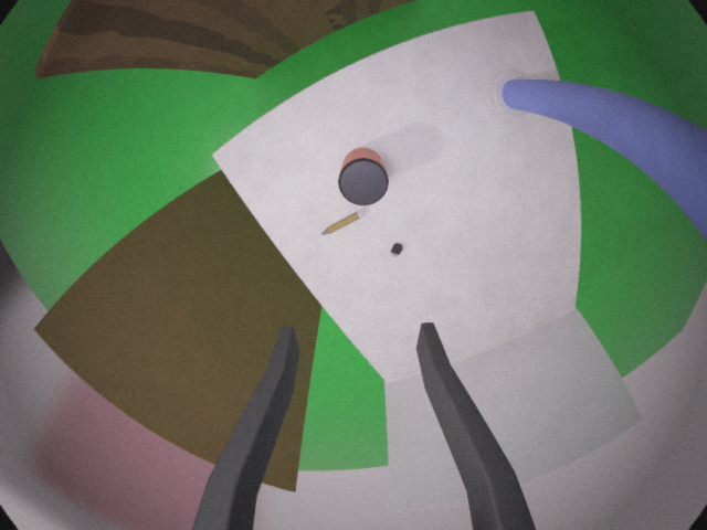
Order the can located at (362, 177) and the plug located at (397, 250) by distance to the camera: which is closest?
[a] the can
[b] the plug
[a]
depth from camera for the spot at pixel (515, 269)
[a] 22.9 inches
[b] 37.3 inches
[a]
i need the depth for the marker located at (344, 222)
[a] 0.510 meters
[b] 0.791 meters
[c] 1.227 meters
[a]
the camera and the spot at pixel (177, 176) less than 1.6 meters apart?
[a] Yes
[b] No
[a]
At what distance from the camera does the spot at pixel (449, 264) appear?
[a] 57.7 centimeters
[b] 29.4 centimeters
[a]
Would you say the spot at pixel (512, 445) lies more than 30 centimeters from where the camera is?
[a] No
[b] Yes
[b]
